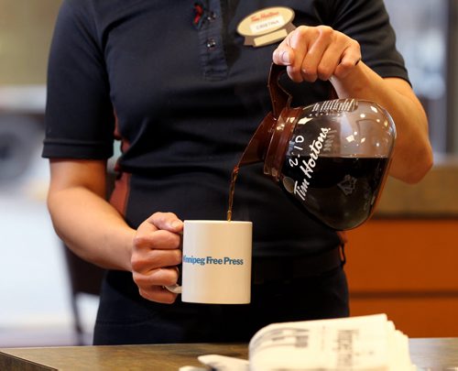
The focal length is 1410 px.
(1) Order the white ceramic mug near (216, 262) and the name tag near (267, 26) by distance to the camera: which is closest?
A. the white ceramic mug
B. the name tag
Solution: A. the white ceramic mug
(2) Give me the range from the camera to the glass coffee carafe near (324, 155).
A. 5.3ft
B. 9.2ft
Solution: A. 5.3ft
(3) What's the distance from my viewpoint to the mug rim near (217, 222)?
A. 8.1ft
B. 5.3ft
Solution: B. 5.3ft
